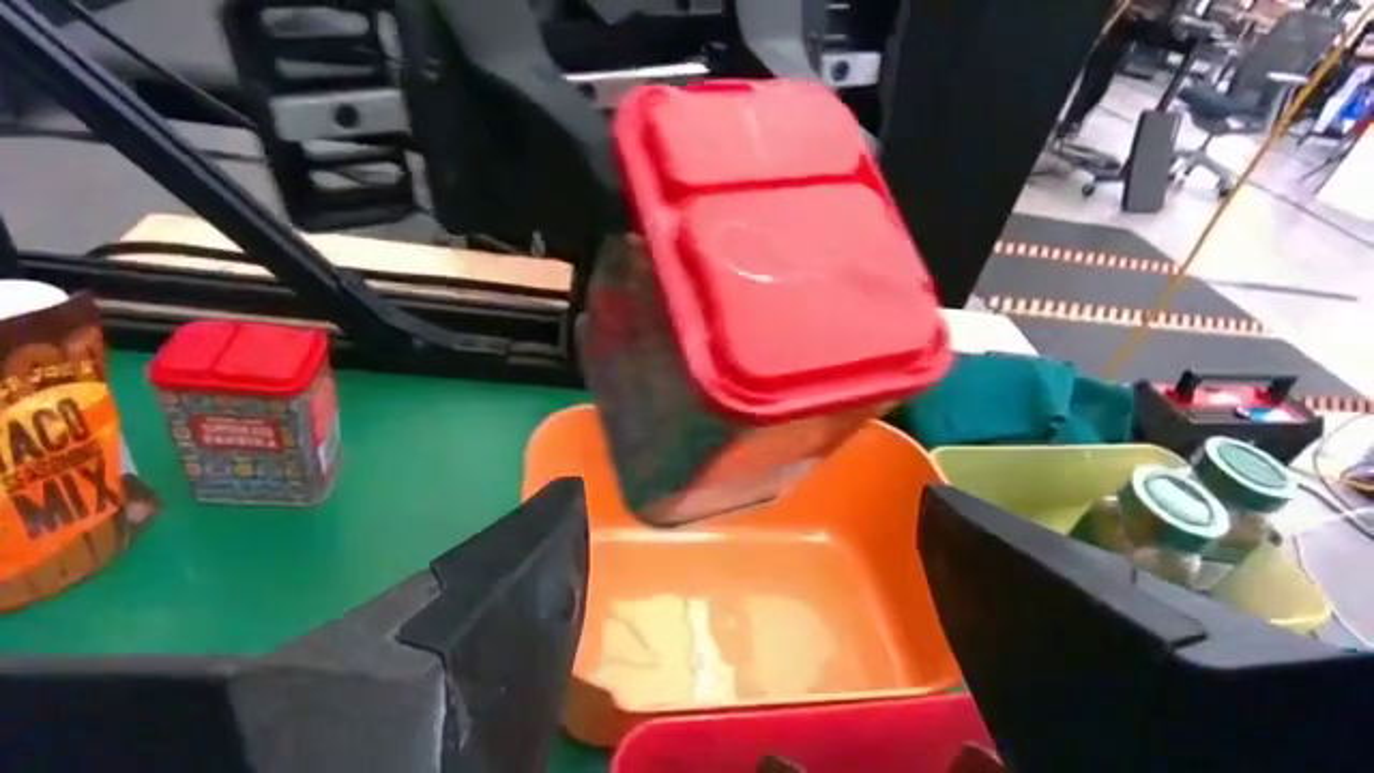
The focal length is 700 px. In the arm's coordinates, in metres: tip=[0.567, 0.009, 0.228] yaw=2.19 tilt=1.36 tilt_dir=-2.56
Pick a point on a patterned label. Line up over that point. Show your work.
Patterned label: at (262, 439)
Spot straight below the gripper: (766, 509)
Gap right in the image: about -0.189 m
Gap up in the image: about 0.178 m
Image right, in the arm's axes = (cos(yaw), sin(yaw)) = (cos(2.19), sin(2.19)) = (-0.580, 0.814)
Image up, in the arm's axes = (-sin(yaw), cos(yaw)) = (-0.814, -0.580)
Move = gap right * image right + gap up * image up = -0.189 * (-0.580, 0.814) + 0.178 * (-0.814, -0.580) = (-0.035, -0.257) m
New position = tip + move = (0.567, 0.009) + (-0.035, -0.257) = (0.532, -0.248) m
Length of the move = sqrt((-0.035)^2 + (-0.257)^2) = 0.259 m
Lined up before moving (within 0.02 m)? 0.259 >= 0.02, so no
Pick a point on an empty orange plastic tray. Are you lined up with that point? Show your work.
Empty orange plastic tray: at (739, 613)
Spot straight below the gripper: (766, 509)
Gap right in the image: about 0.051 m (measured parallel to the ground, though from here the point appears left of the landing spot)
Gap up in the image: about 0.155 m (measured parallel to the ground, though from here the point appears below the landing spot)
Image right, in the arm's axes = (cos(yaw), sin(yaw)) = (cos(2.19), sin(2.19)) = (-0.580, 0.814)
Image up, in the arm's axes = (-sin(yaw), cos(yaw)) = (-0.814, -0.580)
Move = gap right * image right + gap up * image up = 0.051 * (-0.580, 0.814) + 0.155 * (-0.814, -0.580) = (-0.156, -0.048) m
New position = tip + move = (0.567, 0.009) + (-0.156, -0.048) = (0.411, -0.039) m
Length of the move = sqrt((-0.156)^2 + (-0.048)^2) = 0.163 m
Lined up (within 0.02 m)? 0.163 >= 0.02, so no
